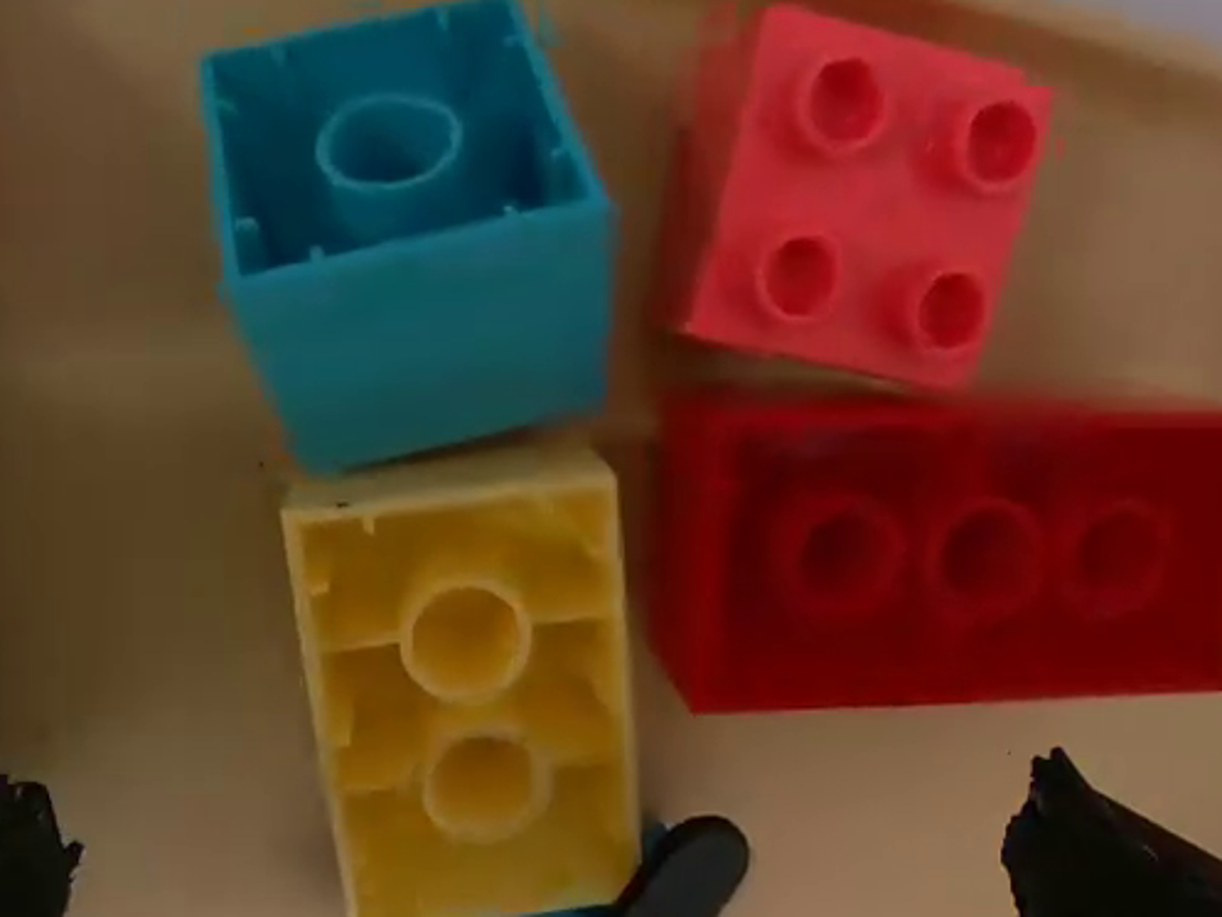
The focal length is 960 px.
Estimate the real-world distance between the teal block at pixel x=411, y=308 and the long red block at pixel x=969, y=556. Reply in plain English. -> It comes to 0.069 m.
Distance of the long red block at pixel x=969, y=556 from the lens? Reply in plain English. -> Depth: 0.108 m.
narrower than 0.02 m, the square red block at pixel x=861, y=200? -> no
